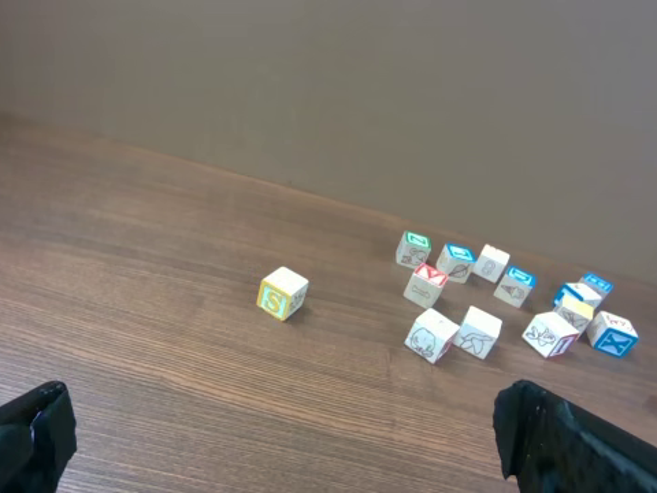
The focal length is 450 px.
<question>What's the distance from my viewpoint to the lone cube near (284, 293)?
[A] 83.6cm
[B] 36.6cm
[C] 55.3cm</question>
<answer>B</answer>
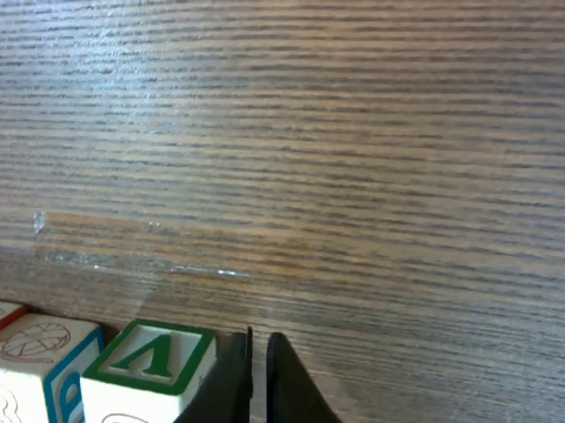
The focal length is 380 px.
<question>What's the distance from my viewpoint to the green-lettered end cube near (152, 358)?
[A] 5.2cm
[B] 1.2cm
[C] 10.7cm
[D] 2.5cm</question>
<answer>C</answer>
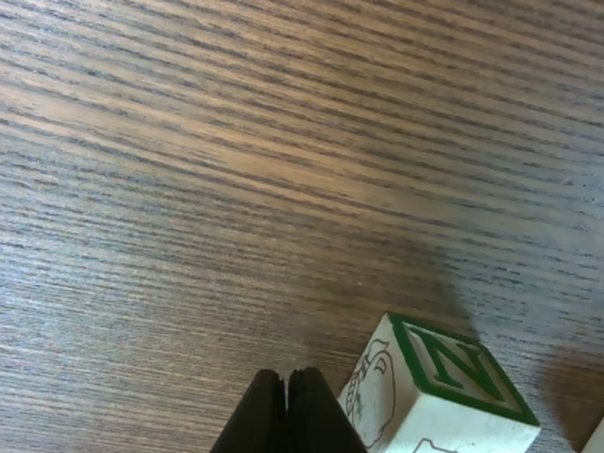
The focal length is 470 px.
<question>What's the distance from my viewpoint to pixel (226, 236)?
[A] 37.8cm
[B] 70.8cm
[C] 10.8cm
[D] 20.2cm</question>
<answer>C</answer>
